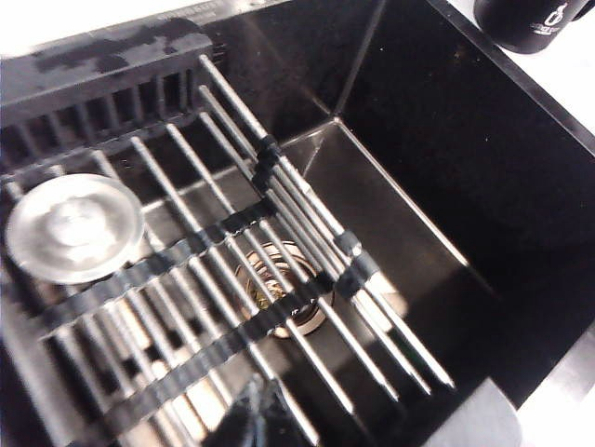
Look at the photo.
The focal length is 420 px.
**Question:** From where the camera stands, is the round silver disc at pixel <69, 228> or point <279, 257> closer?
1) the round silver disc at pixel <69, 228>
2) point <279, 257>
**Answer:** 1

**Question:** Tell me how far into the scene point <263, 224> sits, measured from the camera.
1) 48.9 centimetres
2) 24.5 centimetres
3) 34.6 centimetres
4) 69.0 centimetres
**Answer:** 3

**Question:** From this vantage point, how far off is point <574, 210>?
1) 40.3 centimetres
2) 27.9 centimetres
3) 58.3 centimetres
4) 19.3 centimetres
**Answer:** 1

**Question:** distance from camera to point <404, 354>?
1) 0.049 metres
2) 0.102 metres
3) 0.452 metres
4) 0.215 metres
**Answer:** 3

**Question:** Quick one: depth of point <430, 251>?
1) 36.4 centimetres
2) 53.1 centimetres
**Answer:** 2

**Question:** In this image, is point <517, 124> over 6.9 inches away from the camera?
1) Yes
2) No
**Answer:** 1

